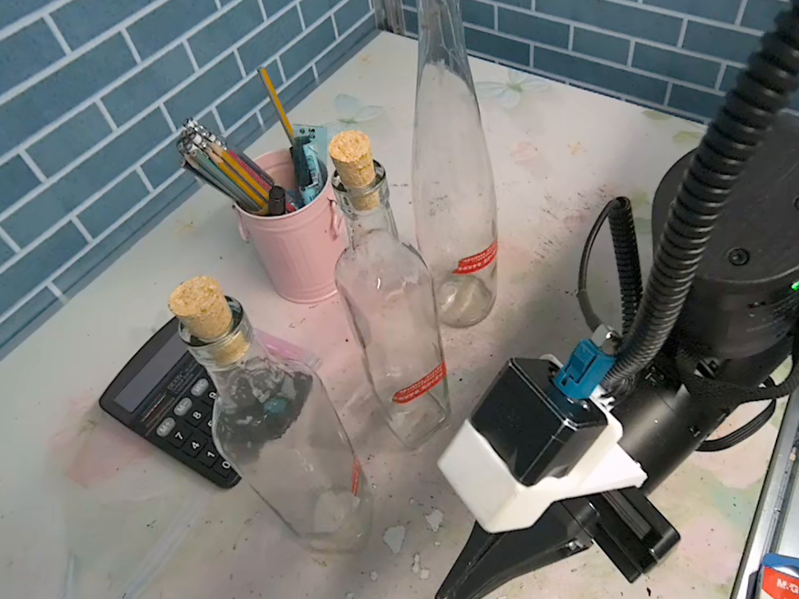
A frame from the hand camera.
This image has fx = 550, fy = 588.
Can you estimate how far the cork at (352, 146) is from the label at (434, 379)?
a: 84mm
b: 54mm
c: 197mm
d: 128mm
c
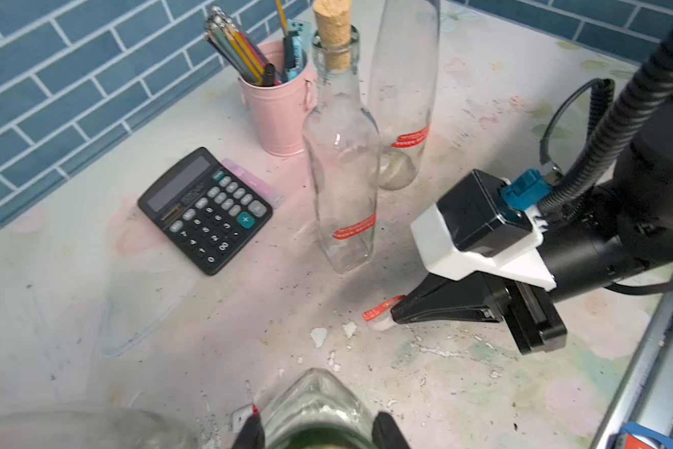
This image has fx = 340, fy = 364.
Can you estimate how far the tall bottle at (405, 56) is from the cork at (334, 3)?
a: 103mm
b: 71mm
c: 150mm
c
